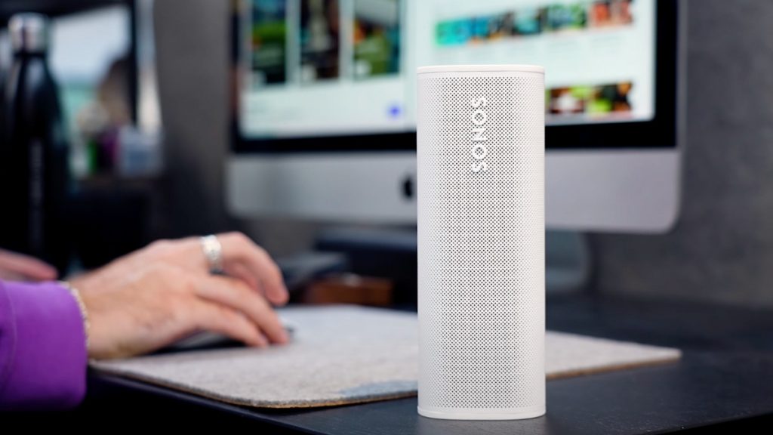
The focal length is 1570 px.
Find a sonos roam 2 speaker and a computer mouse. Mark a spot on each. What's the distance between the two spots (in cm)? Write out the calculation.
Sonos roam 2 speaker: pixel (481, 242), depth ≈ 82.7 cm
Computer mouse: pixel (214, 340), depth ≈ 110.7 cm
Gap in the image plane ≈ 18.7 cm
Depth gap = 110.7 - 82.7 = 28.0 cm
Distance = √(gap in the image plane² + depth gap²) = √(18.7² + 28.0²) = 33.7 cm
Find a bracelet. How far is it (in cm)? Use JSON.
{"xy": [79, 306], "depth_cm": 104.3}
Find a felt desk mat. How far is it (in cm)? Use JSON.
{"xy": [347, 362], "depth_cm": 101.0}
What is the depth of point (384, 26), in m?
1.410
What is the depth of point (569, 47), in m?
1.234
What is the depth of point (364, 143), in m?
1.431
